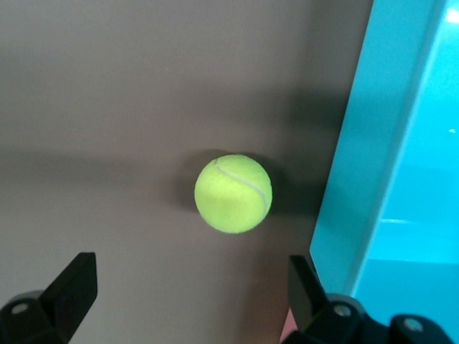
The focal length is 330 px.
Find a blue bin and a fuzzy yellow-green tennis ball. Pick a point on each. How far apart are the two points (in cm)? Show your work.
Blue bin: pixel (398, 239), depth ≈ 35.4 cm
Fuzzy yellow-green tennis ball: pixel (234, 190), depth ≈ 25.8 cm
Offset across the image ≈ 19.7 cm
Depth offset = 35.4 − 25.8 = 9.6 cm
Straight-line distance = √(offset across the image² + depth offset²) = √(19.7² + 9.6²) = 21.9 cm
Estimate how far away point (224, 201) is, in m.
0.26
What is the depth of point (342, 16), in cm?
27.1
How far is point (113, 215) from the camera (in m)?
0.32
